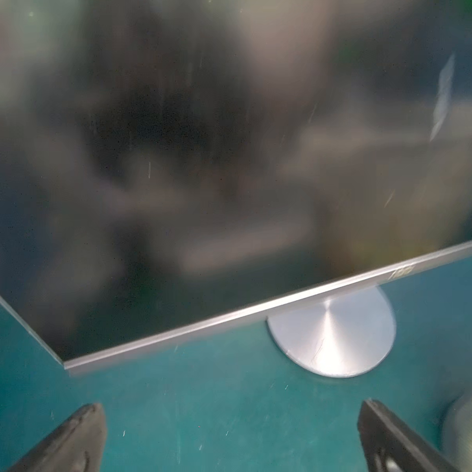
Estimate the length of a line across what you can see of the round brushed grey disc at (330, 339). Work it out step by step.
True span ≈ 17.2 cm
Endpoints: (286, 354), (394, 319)
Span in the image = sqrt((394 - 286)^2 + (354 - 319)^2) = 114 px
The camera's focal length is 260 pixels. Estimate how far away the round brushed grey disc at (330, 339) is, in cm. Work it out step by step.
Distance = focal length * true span / span in the image = 260 * 17.2 / 114 = 39.2 cm
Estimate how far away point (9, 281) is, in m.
0.144
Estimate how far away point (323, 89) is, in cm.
12.0
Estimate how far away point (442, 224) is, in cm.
21.4
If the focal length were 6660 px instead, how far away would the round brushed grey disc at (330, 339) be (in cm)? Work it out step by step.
Distance = focal length * true span / span in the image = 6660 * 17.2 / 114 = 1004.8 cm
